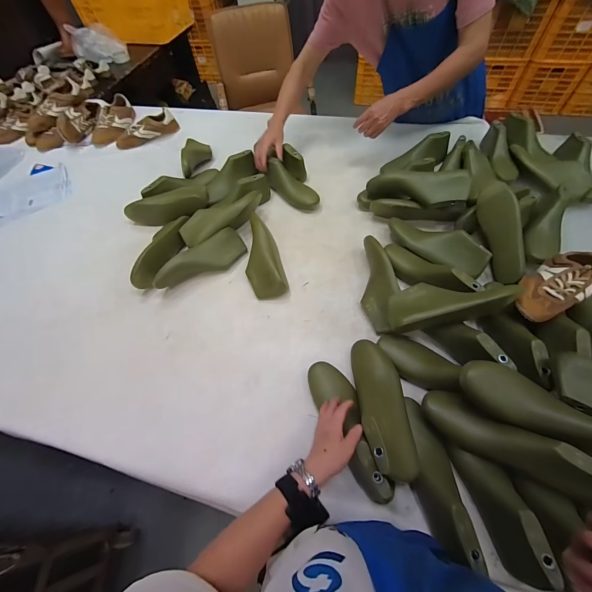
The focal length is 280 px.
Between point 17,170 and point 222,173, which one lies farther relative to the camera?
point 17,170

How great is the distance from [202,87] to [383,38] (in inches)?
78.47

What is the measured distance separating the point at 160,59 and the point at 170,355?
216.7 cm

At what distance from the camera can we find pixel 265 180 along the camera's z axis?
2.886 feet

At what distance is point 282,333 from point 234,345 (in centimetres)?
12.1

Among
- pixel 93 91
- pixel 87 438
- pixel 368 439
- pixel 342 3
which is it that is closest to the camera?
pixel 368 439

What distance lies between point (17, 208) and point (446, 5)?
1.487 meters

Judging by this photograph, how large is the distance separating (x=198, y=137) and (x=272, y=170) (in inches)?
28.67

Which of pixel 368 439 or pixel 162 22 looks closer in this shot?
pixel 368 439

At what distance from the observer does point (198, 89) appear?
7.329 ft

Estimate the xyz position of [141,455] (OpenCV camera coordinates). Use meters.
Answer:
(-0.315, 0.325, 0.570)

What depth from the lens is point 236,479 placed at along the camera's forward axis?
534 mm

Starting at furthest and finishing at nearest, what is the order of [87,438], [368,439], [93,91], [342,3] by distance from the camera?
[93,91] > [342,3] > [87,438] > [368,439]

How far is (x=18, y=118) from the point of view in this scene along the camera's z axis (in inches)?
48.19

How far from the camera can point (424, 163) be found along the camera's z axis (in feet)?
2.763

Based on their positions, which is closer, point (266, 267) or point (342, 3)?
point (266, 267)

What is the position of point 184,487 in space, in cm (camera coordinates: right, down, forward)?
(-21.2, 36.5, 53.3)

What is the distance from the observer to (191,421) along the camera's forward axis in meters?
0.592

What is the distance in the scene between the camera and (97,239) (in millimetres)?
847

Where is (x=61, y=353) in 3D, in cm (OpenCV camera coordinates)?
(-57.5, 14.0, 68.7)

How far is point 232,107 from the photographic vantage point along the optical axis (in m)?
1.869

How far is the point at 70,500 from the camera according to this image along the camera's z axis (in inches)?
42.97

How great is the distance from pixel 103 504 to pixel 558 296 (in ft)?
5.521
